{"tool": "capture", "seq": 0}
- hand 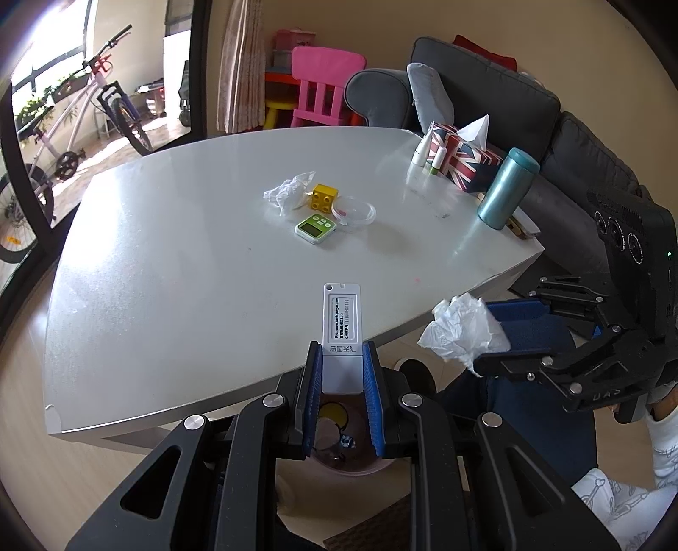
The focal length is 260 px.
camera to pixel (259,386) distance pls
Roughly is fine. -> The estimated depth of pixel (259,386) from the camera is 214 millimetres.
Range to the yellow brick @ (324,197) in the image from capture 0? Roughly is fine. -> The camera sees the yellow brick @ (324,197) in the image from capture 0 at a depth of 339 millimetres.
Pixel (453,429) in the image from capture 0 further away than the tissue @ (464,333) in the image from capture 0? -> no
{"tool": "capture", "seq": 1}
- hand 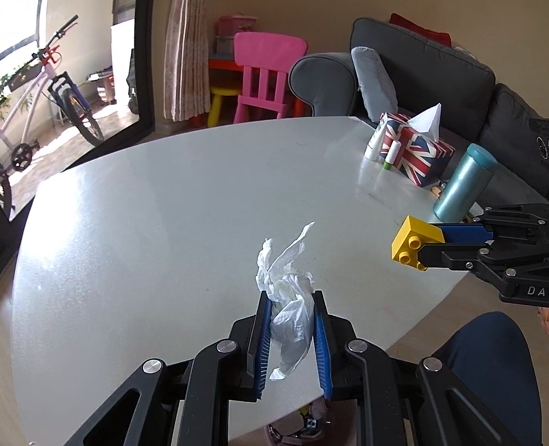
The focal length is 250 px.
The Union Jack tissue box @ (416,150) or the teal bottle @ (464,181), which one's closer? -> Of the teal bottle @ (464,181) and the Union Jack tissue box @ (416,150), the lower depth value goes to the teal bottle.
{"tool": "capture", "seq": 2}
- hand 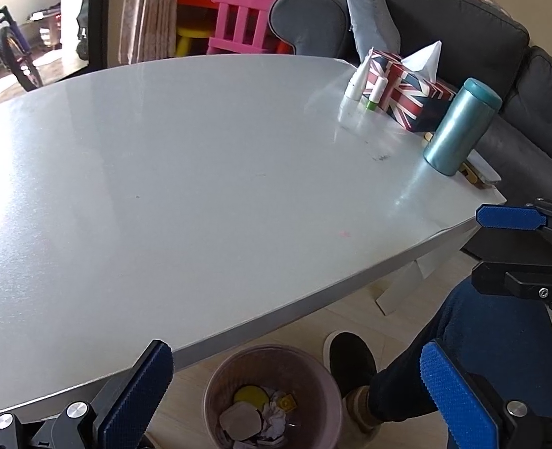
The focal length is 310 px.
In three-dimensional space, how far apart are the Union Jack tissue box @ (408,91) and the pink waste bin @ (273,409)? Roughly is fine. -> The segment joining the Union Jack tissue box @ (408,91) and the pink waste bin @ (273,409) has a length of 658 millimetres.
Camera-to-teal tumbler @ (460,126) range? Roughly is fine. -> The photo places the teal tumbler @ (460,126) at a depth of 374 millimetres.
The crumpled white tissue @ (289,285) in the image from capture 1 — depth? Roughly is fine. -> Seen from the camera, the crumpled white tissue @ (289,285) in the image from capture 1 lies at a depth of 103 millimetres.
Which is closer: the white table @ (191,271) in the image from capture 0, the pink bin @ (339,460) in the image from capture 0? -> The nearer to the camera, of the white table @ (191,271) in the image from capture 0 and the pink bin @ (339,460) in the image from capture 0, is the white table.
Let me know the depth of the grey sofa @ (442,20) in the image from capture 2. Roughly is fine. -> The camera sees the grey sofa @ (442,20) in the image from capture 2 at a depth of 867 millimetres.
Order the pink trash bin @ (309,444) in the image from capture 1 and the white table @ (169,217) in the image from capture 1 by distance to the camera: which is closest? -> Of the pink trash bin @ (309,444) in the image from capture 1 and the white table @ (169,217) in the image from capture 1, the camera is closer to the white table.
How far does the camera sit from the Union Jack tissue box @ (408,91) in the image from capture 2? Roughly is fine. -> The range from the camera to the Union Jack tissue box @ (408,91) in the image from capture 2 is 473 millimetres.
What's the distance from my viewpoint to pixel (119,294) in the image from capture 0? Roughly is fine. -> Pixel (119,294) in the image from capture 0 has a depth from the camera of 221 millimetres.
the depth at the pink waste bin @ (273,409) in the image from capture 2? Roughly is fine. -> The camera is separated from the pink waste bin @ (273,409) in the image from capture 2 by 526 millimetres.
